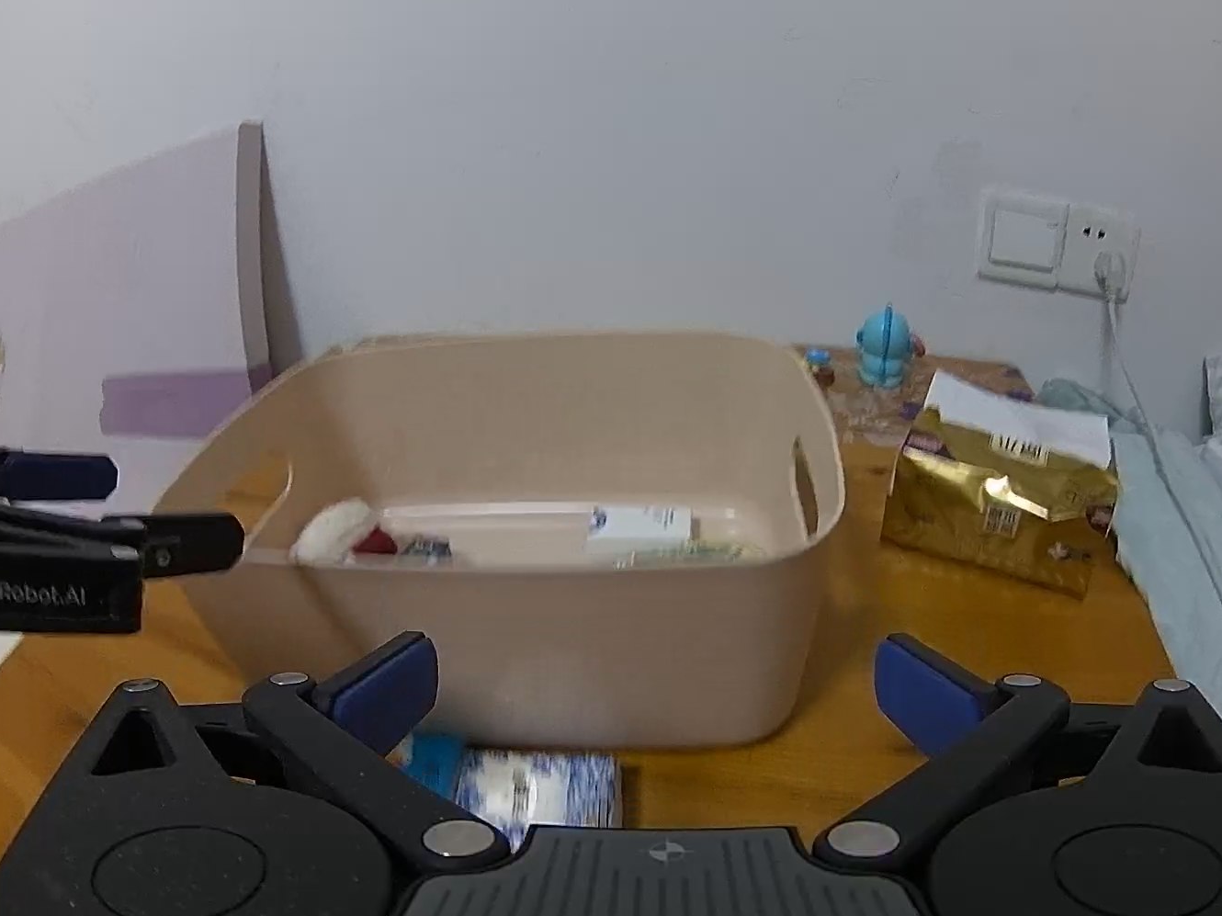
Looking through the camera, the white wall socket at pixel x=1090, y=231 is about 547 mm away.
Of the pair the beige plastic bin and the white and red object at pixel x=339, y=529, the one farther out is the beige plastic bin.
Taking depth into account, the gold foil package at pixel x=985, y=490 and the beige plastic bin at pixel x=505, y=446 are 281 mm apart.
